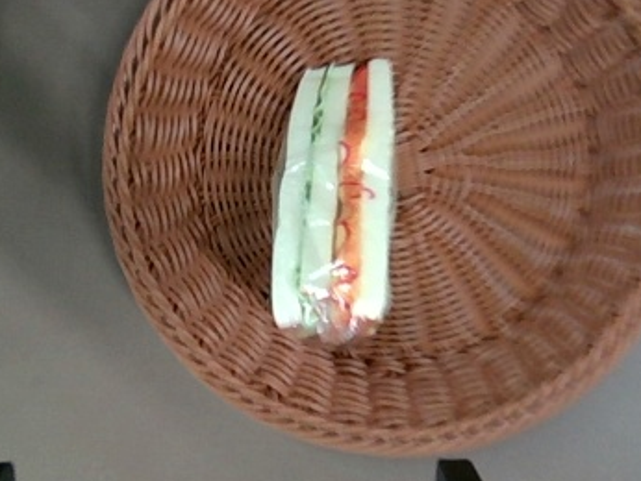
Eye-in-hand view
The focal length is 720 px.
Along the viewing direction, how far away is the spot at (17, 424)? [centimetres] Roughly 45.1 centimetres.
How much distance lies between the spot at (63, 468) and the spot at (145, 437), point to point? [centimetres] Roughly 5.9 centimetres.
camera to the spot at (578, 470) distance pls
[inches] Roughly 17.0 inches.
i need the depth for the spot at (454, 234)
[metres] Roughly 0.402 metres.
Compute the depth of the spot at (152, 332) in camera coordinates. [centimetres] Roughly 43.5 centimetres.
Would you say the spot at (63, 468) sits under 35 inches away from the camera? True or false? True.
